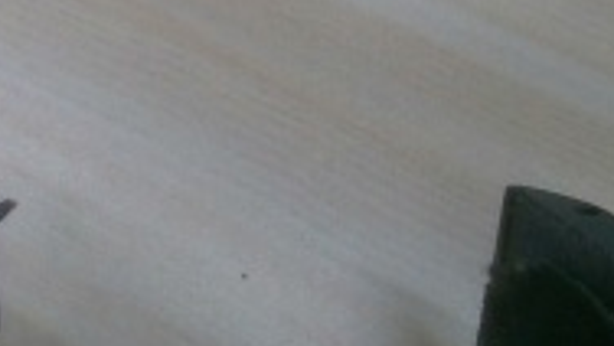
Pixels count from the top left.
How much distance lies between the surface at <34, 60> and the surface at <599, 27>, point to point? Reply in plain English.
It's about 11.6 centimetres.
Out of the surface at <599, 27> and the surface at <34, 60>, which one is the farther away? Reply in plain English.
The surface at <599, 27> is the more distant one.
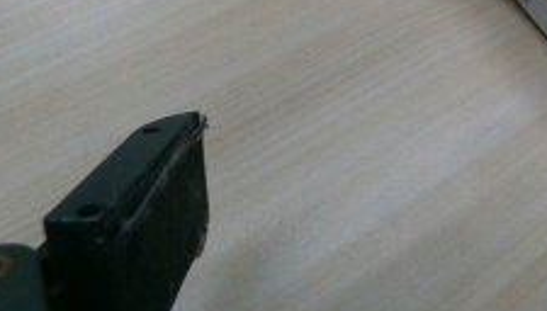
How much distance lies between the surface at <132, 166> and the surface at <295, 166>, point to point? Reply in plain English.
It's about 5.9 centimetres.
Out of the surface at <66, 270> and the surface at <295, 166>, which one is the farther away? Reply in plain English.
The surface at <295, 166> is the more distant one.
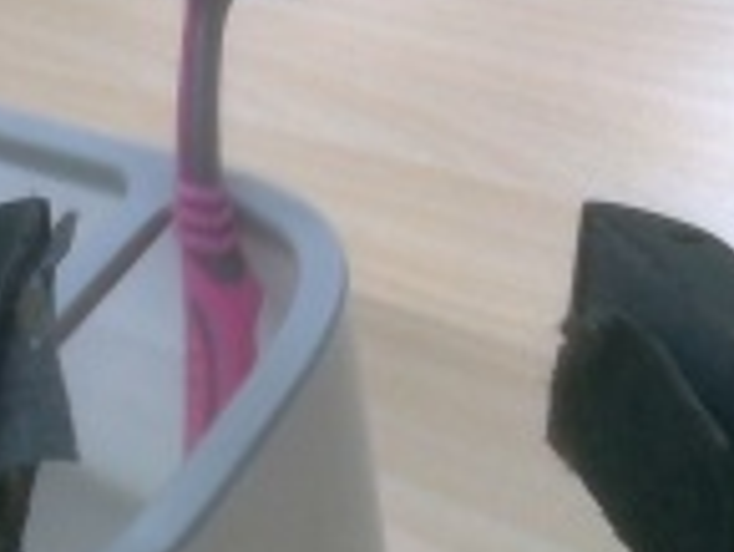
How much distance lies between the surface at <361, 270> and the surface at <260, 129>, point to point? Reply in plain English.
It's about 7.6 centimetres.
